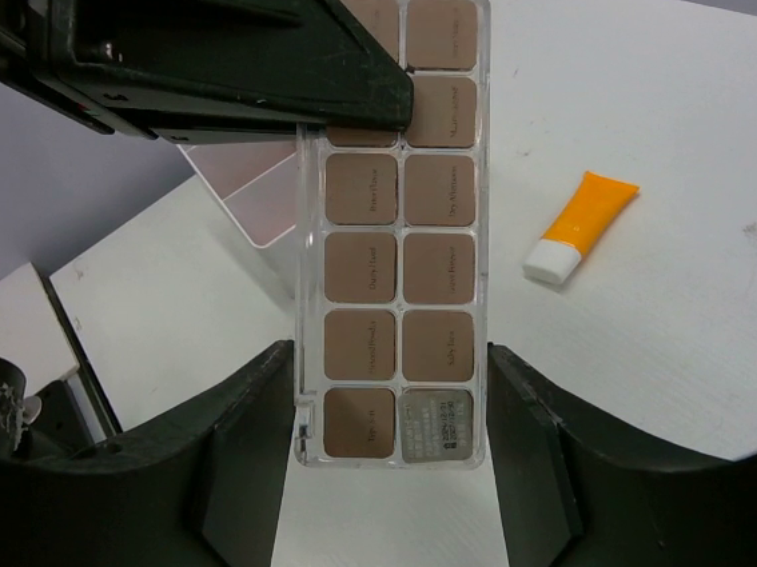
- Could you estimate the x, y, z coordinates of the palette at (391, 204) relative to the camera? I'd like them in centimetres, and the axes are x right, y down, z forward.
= (0.1, -2.1, 14.5)
